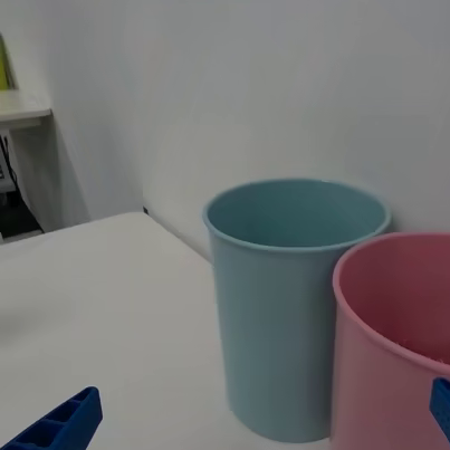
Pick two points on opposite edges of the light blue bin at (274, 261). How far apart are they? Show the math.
Actual size ~ 25.7 cm
Edges: (239, 419), (307, 180)
Size in the image = sqrt((307 - 239)**2 + (419 - 180)**2) = 248 px
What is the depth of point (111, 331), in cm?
60.5
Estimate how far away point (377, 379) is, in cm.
24.7
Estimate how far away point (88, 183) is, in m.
1.321
